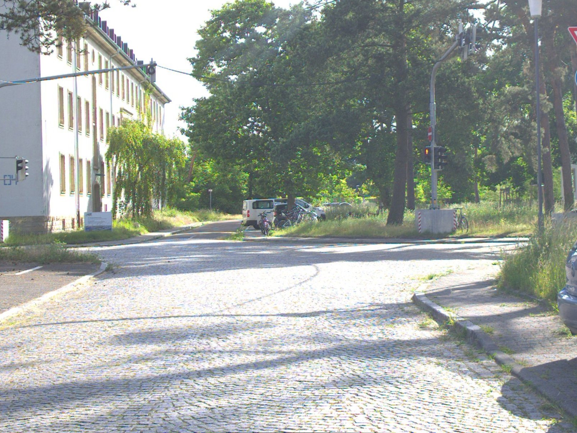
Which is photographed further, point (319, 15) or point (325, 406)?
point (319, 15)

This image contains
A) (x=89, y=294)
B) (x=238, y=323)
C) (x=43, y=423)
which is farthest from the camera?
(x=89, y=294)

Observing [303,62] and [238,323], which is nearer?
[238,323]

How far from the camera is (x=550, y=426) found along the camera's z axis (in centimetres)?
891

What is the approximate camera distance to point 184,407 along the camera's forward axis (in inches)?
367

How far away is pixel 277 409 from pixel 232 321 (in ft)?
22.4

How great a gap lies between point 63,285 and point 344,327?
32.8 feet

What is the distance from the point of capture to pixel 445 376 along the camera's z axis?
10944 millimetres

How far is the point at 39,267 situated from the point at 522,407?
20974mm

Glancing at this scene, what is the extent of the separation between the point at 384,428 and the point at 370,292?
1263cm

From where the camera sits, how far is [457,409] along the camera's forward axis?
9.30m

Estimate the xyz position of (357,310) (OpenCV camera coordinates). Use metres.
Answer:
(1.00, 1.35, 17.78)

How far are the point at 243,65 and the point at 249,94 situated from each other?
11.0ft

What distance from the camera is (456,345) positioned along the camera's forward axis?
1362cm

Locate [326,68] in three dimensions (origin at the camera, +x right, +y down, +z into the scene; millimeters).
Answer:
(1655, -6416, 54051)

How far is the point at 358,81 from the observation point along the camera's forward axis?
53372 mm

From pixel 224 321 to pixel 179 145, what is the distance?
62.2m

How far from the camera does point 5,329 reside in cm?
1666

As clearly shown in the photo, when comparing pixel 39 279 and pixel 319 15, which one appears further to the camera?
pixel 319 15

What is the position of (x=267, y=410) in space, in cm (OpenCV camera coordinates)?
(-16, 141, 909)

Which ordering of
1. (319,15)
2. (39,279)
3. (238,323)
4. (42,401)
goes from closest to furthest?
(42,401) → (238,323) → (39,279) → (319,15)

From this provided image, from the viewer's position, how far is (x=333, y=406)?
369 inches

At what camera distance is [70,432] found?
8334 mm
